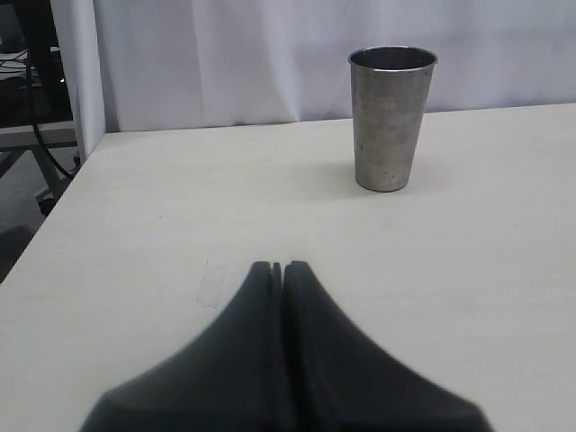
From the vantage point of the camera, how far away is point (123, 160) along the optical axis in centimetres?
60.3

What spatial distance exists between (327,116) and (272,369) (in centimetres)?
64.7

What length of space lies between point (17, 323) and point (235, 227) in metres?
0.204

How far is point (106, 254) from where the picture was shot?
433 millimetres

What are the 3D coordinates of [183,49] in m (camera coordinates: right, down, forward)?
(-0.144, -0.204, 0.623)

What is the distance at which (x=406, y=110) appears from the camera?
1.447ft

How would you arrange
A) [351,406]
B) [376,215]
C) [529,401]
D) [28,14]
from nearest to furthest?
1. [351,406]
2. [529,401]
3. [376,215]
4. [28,14]

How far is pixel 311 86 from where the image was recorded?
66.7cm

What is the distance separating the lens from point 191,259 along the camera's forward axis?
16.46 inches

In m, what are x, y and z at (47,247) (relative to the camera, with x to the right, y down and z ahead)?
(-0.239, 0.051, 0.448)

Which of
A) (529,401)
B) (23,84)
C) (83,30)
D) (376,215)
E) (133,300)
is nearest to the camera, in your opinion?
(529,401)

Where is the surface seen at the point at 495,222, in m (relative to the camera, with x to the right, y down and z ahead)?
(0.207, 0.027, 0.441)

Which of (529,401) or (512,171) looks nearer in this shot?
(529,401)

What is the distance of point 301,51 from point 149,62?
21.6 centimetres

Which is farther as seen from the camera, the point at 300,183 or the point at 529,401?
the point at 300,183

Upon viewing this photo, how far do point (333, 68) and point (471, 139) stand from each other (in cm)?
21.8

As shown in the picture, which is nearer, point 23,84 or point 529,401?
point 529,401

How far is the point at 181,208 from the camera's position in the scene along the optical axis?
49.4 centimetres

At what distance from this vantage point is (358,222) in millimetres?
454

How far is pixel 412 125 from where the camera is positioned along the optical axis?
45.7 cm

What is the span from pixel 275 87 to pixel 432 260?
0.368 meters

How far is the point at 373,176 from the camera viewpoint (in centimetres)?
49.4

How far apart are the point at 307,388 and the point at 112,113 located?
67.9 centimetres
